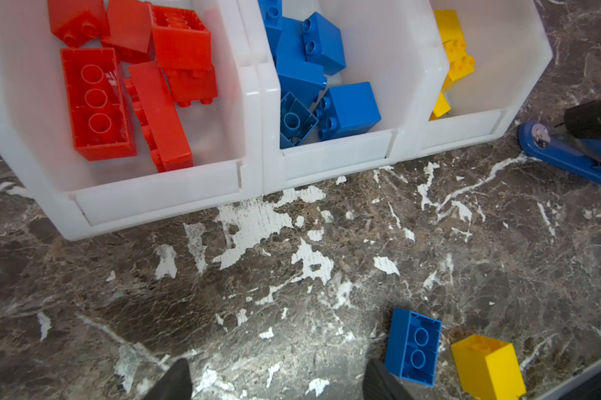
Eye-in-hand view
- If the image is given a quarter turn counterclockwise, would the blue lego @ (412, 347) end up below or above the blue stapler? Return JSON.
- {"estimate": "below"}
- Tap the blue lego @ (412, 347) on its side farthest from the blue stapler. Does it scoot left or right as the camera sees it? Return JSON.
- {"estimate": "right"}
- If someone said the blue brick @ (301, 76) is farther from the camera than the blue stapler, would they be wrong or right? Return JSON.
- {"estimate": "wrong"}
- If the camera faces along -z, as in OpenGL, which would have the smaller z coordinate, the yellow lego @ (488, 371) or the blue stapler? Return JSON.
- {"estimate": "the blue stapler"}
- Listing the yellow lego @ (488, 371) and the blue brick @ (301, 76) by position from left to right, someone accidentally reversed the order. Which ended up first, the blue brick @ (301, 76) or the yellow lego @ (488, 371)? Return JSON.
- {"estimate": "the yellow lego"}
